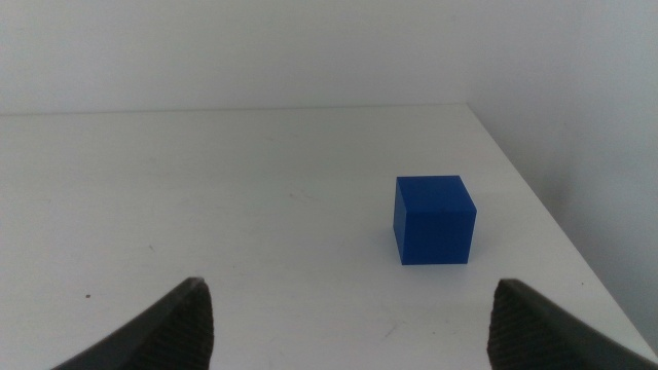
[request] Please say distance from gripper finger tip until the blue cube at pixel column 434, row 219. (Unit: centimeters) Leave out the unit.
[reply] 23.3
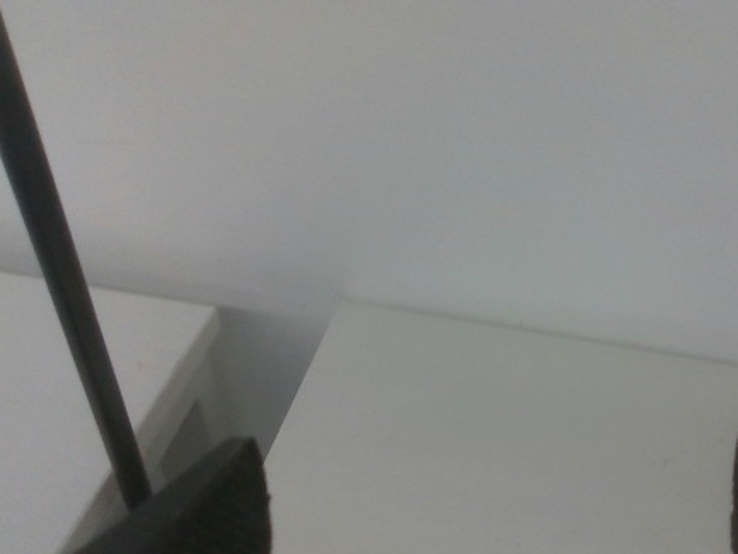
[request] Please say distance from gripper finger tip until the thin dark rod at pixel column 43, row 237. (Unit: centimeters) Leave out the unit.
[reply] 34.4
